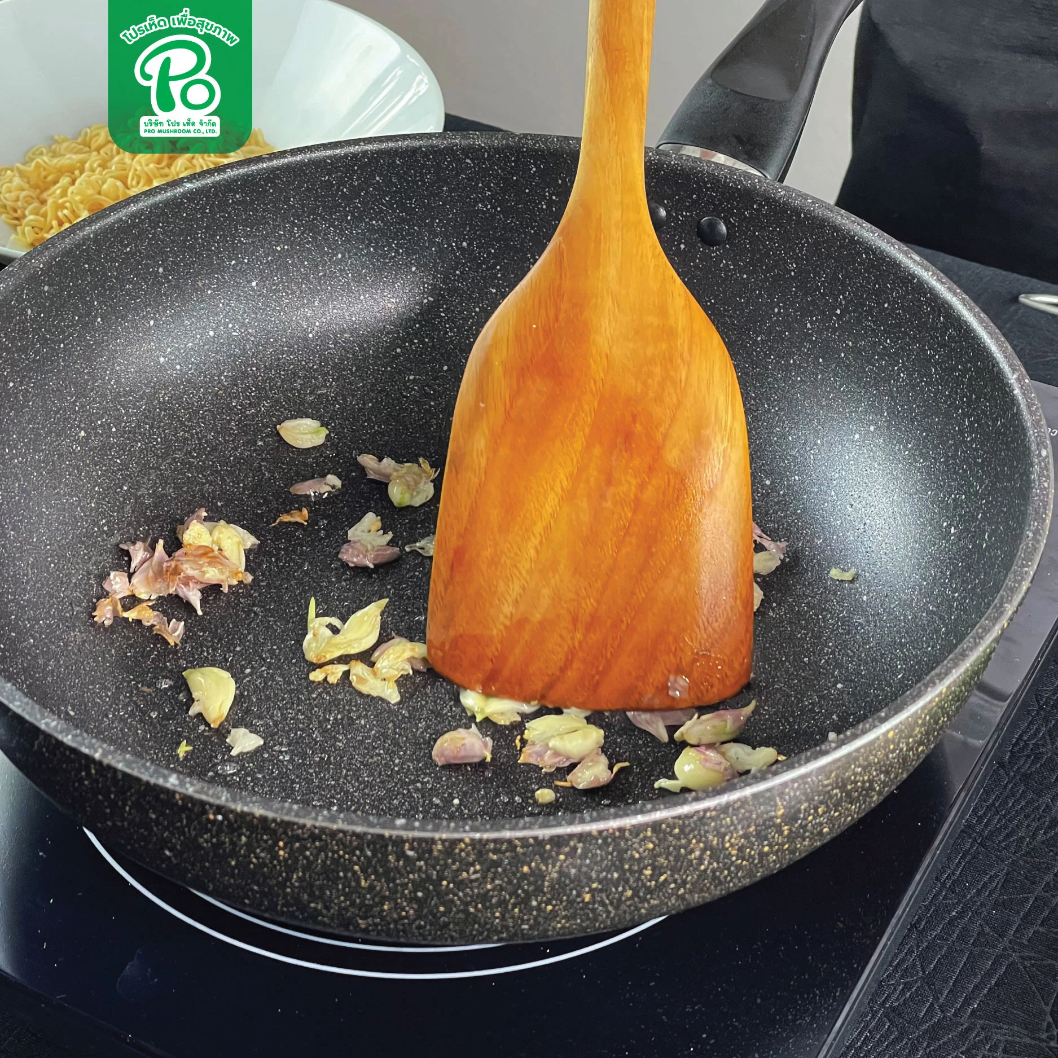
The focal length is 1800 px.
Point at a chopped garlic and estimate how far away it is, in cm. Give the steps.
Location: (714, 726)
Endpoints: (676, 740), (755, 707)
Apparent size = sqrt((755 - 676)^2 + (740 - 707)^2) = 86 px
Physical size ≈ 2.2 cm
Distance from the camera = focal length * physical size / apparent size = 1800 * 2.2 / 86 = 46.0 cm
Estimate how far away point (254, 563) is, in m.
0.50
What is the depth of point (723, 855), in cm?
36.6
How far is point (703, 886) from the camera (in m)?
0.37
